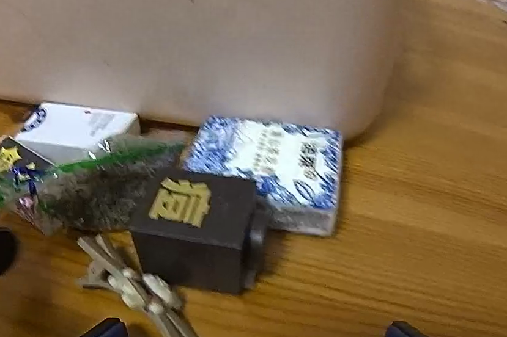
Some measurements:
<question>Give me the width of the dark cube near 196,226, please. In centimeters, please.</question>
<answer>4.4</answer>
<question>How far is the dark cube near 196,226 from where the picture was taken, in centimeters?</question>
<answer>14.4</answer>
